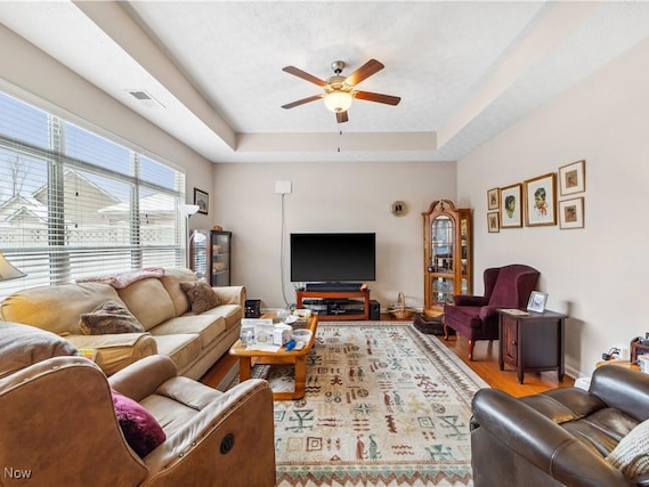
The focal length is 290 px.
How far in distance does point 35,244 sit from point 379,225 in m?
4.03

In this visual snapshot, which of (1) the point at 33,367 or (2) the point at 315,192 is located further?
(2) the point at 315,192

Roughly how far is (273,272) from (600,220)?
4.11m

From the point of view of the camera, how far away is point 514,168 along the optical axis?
331cm

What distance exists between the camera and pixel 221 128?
12.4 ft

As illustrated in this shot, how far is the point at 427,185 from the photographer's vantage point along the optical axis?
4.80 metres

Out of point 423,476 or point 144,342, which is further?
point 144,342

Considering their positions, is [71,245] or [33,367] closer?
[33,367]

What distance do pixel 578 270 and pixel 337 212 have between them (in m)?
3.21

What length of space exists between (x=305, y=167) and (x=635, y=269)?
13.4 feet

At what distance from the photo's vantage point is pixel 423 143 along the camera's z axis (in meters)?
4.23

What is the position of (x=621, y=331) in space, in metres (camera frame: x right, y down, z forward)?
(2.26, 0.67, 2.14)

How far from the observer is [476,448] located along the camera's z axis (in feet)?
4.26

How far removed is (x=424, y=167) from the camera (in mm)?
4801

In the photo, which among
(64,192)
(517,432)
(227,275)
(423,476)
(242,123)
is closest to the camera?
(517,432)

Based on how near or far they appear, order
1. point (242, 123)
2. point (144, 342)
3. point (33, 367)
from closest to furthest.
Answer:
1. point (33, 367)
2. point (144, 342)
3. point (242, 123)

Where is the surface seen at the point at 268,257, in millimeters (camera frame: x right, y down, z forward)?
(-930, 228, 4911)

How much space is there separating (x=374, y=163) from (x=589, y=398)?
4.02m

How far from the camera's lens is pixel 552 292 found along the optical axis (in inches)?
110

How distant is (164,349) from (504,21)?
3.40m

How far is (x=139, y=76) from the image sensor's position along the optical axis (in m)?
2.38

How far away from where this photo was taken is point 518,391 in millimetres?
2323

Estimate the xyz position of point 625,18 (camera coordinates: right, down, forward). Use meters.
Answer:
(1.88, -1.40, 1.75)
